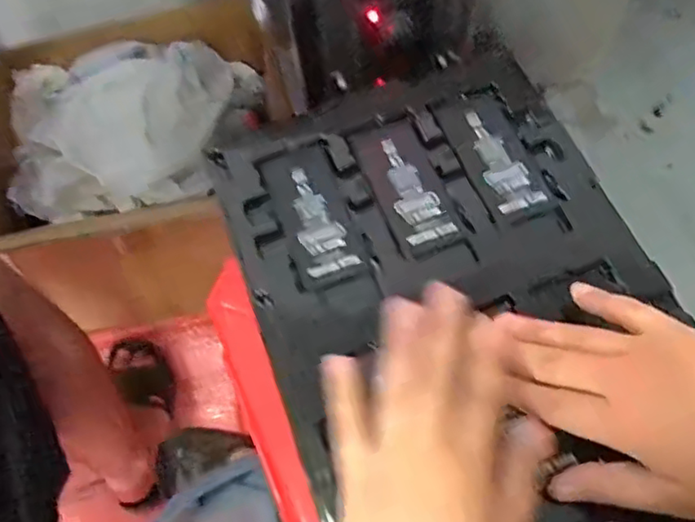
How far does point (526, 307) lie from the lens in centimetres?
36.2

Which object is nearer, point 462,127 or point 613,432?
point 613,432

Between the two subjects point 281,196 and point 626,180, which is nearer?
point 281,196

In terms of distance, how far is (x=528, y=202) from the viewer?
15.77 inches

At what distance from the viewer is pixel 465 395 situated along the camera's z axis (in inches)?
12.20

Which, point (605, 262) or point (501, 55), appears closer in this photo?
point (605, 262)

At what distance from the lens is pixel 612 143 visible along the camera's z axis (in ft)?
4.056

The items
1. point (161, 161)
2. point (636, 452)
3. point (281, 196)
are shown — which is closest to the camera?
point (636, 452)

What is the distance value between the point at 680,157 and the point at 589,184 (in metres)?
0.966

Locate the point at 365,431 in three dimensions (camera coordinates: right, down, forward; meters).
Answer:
(0.009, 0.084, 0.314)

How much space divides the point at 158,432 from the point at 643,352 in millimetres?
808

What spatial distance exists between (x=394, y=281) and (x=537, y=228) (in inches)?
3.81

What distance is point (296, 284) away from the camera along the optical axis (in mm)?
381

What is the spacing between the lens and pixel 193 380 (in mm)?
1014

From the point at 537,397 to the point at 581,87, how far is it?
106.6cm

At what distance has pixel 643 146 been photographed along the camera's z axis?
4.032 feet

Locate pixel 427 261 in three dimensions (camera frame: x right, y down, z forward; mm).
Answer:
(48, 0, 382)

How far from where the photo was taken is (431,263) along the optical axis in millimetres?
381

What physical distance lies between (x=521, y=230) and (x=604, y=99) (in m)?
0.974

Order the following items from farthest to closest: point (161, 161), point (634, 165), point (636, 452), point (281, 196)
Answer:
point (634, 165) > point (161, 161) > point (281, 196) > point (636, 452)

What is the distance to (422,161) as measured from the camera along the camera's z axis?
41.6 cm

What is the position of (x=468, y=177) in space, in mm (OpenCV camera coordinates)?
(78, -54, 411)

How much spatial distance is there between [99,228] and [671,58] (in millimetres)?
1086
